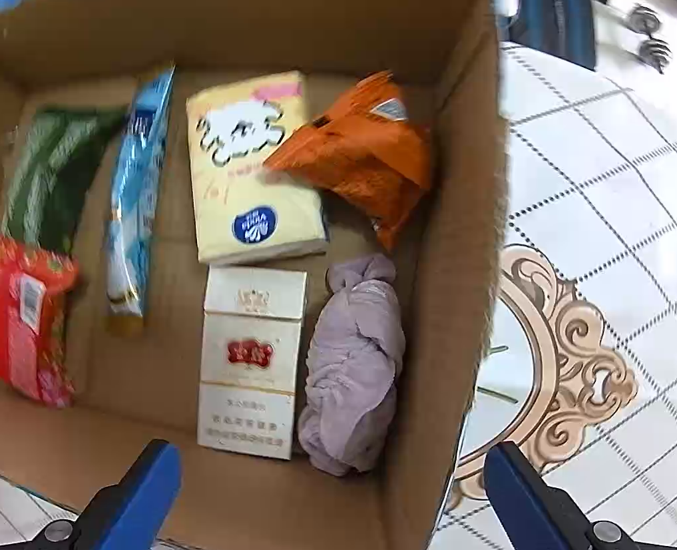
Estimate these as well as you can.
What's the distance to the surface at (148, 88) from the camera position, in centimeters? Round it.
23 centimeters
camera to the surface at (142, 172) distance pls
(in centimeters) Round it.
23 centimeters
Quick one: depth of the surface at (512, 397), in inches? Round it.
10 inches
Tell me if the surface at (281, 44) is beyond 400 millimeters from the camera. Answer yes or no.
no
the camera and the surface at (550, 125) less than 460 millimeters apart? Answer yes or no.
yes
